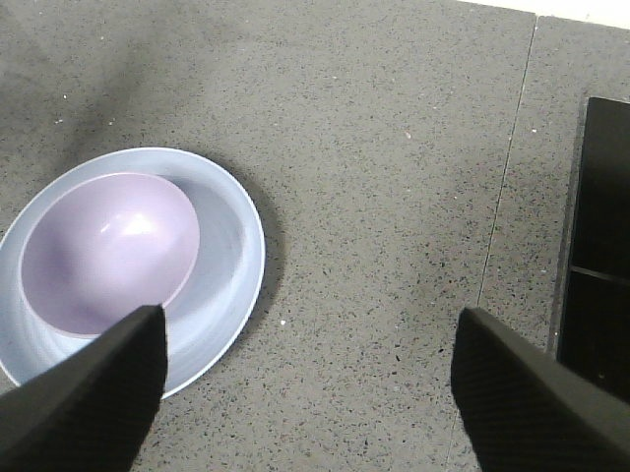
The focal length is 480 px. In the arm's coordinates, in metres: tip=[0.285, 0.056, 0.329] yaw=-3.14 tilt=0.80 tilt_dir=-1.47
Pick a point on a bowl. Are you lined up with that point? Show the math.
Bowl: pixel (112, 248)
Spot straight below the gripper: (342, 409)
Gap right in the image ≈ -0.195 m
Gap up in the image ≈ 0.129 m
Image right, in the arm's axes = (cos(yaw), sin(yaw)) = (cos(-3.14), sin(-3.14)) = (-1.000, -0.002)
Image up, in the arm's axes = (-sin(yaw), cos(yaw)) = (0.002, -1.000)
Move = gap right × image right + gap up × image up = -0.195 × (-1.000, -0.002) + 0.129 × (0.002, -1.000) = (0.195, -0.129) m
Goal = tip + move = (0.285, 0.056) + (0.195, -0.129) = (0.480, -0.073) m
Distance to move = √(0.195² + (-0.129)²) = 0.234 m
Lined up (within 0.02 m)? 0.234 ≥ 0.02, so no
